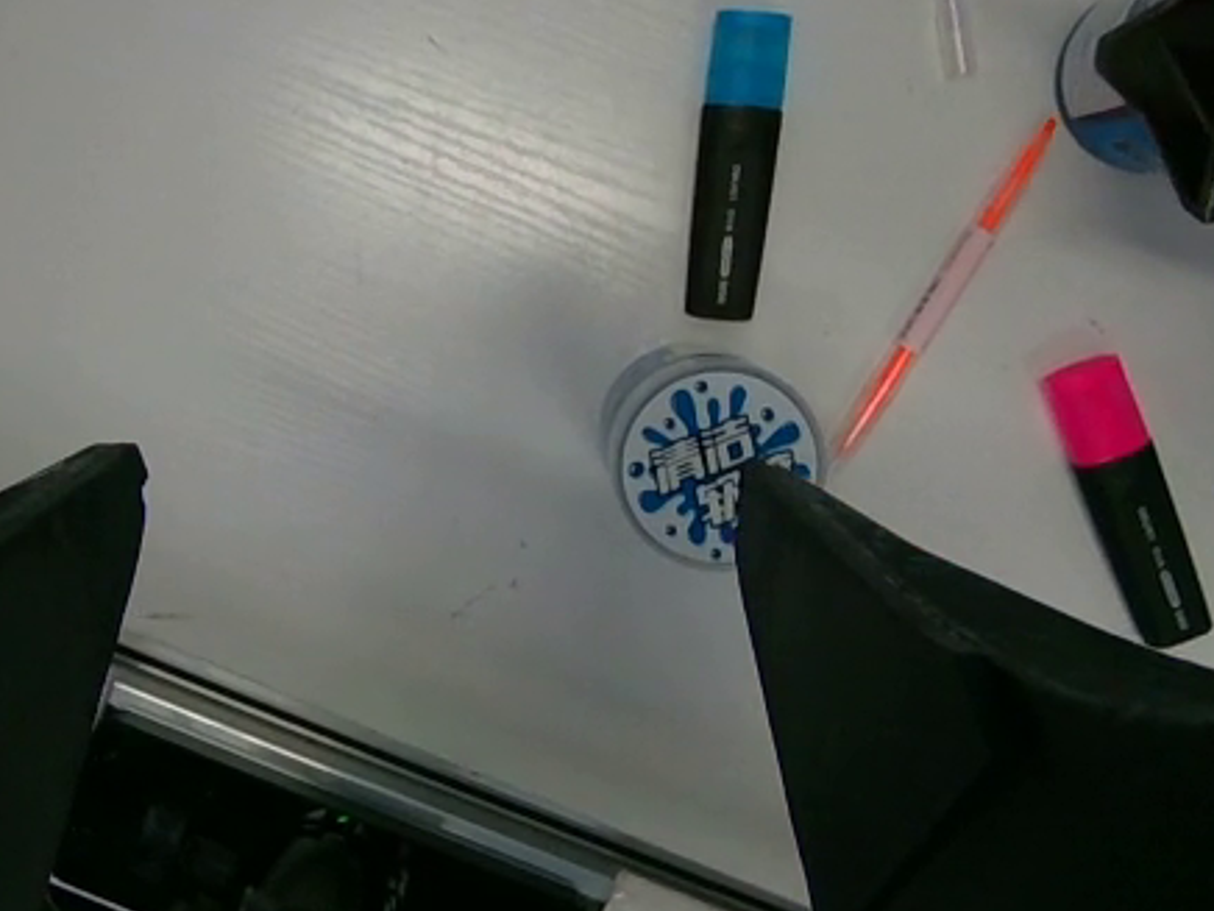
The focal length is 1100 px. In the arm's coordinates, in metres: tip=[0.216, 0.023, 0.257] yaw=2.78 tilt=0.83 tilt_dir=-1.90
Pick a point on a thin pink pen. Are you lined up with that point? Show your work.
Thin pink pen: pixel (945, 288)
Going straight down, the gripper lands at: (488, 368)
Gap right in the picture ≈ 0.161 m
Gap up in the picture ≈ 0.030 m
Picture right, in the arm's axes = (cos(yaw), sin(yaw)) = (cos(2.78), sin(2.78)) = (-0.935, 0.354)
Picture up, in the arm's axes = (-sin(yaw), cos(yaw)) = (-0.354, -0.935)
Move = gap right * picture right + gap up * picture up = 0.161 * (-0.935, 0.354) + 0.030 * (-0.354, -0.935) = (-0.161, 0.029) m
Target = tip + move = (0.216, 0.023) + (-0.161, 0.029) = (0.055, 0.052) m
Length of the move = sqrt((-0.161)^2 + 0.029^2) = 0.164 m
Lined up (within 0.02 m)? 0.164 >= 0.02, so no
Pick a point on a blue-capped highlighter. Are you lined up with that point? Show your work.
Blue-capped highlighter: pixel (739, 160)
Going straight down, the gripper lands at: (488, 368)
Gap right in the picture ≈ 0.085 m
Gap up in the picture ≈ 0.073 m
Picture right, in the arm's axes = (cos(yaw), sin(yaw)) = (cos(2.78), sin(2.78)) = (-0.935, 0.354)
Picture up, in the arm's axes = (-sin(yaw), cos(yaw)) = (-0.354, -0.935)
Move = gap right * picture right + gap up * picture up = 0.085 * (-0.935, 0.354) + 0.073 * (-0.354, -0.935) = (-0.105, -0.038) m
Target = tip + move = (0.216, 0.023) + (-0.105, -0.038) = (0.111, -0.015) m
Length of the move = sqrt((-0.105)^2 + (-0.038)^2) = 0.112 m
Lined up (within 0.02 m)? 0.112 >= 0.02, so no
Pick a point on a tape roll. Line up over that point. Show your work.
Tape roll: pixel (708, 455)
Going straight down, the gripper lands at: (488, 368)
Gap right in the picture ≈ 0.068 m
Gap up in the picture ≈ -0.021 m
Picture right, in the arm's axes = (cos(yaw), sin(yaw)) = (cos(2.78), sin(2.78)) = (-0.935, 0.354)
Picture up, in the arm's axes = (-sin(yaw), cos(yaw)) = (-0.354, -0.935)
Move = gap right * picture right + gap up * picture up = 0.068 * (-0.935, 0.354) + (-0.021) * (-0.354, -0.935) = (-0.056, 0.044) m
Target = tip + move = (0.216, 0.023) + (-0.056, 0.044) = (0.160, 0.067) m
Length of the move = sqrt((-0.056)^2 + 0.044^2) = 0.071 m
Lined up before moving (within 0.02 m)? 0.071 >= 0.02, so no
